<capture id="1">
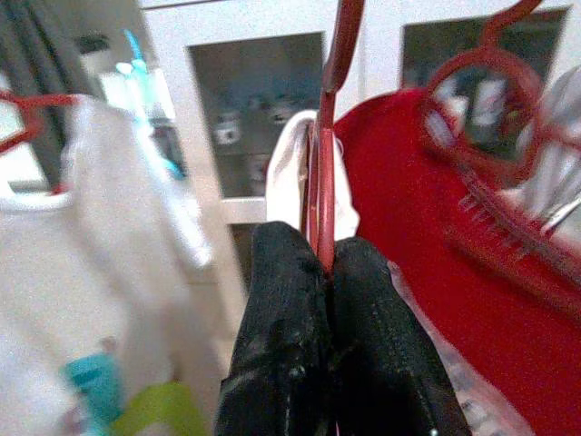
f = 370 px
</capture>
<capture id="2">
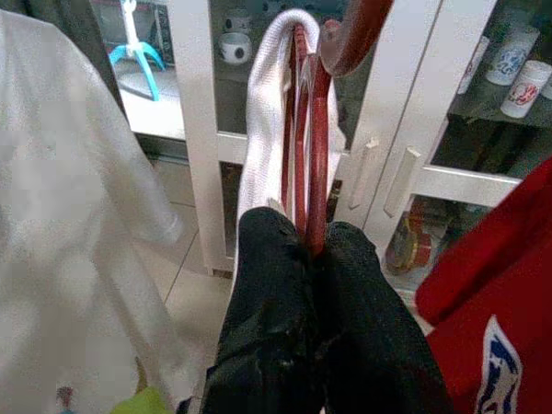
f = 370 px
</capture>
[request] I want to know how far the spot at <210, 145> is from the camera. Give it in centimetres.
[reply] Approx. 66 centimetres.
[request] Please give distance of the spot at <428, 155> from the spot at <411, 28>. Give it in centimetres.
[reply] Approx. 21 centimetres.
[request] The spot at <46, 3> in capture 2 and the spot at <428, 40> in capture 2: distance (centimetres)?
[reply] Approx. 70 centimetres.
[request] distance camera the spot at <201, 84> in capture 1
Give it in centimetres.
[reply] Approx. 69 centimetres.
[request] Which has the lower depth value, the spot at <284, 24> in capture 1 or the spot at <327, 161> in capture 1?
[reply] The spot at <327, 161> in capture 1.
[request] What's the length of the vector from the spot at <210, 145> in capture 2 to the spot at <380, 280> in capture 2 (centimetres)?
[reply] Approx. 61 centimetres.
